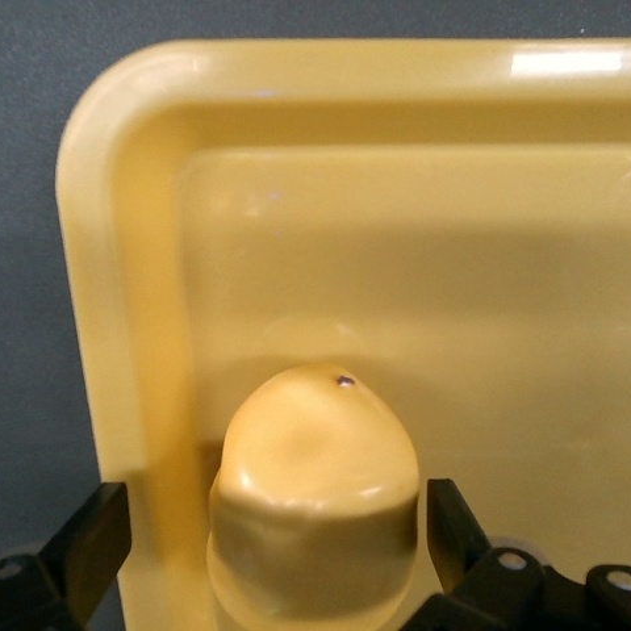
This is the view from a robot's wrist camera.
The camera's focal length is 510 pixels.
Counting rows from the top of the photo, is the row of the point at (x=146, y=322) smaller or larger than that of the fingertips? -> Smaller.
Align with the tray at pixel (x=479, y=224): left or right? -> Right.
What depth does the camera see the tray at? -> Around 16.1 centimeters.
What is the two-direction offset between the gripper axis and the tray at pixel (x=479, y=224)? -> Right: 6.3 centimeters, up: 9.3 centimeters.
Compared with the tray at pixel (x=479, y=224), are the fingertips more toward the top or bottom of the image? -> Bottom.
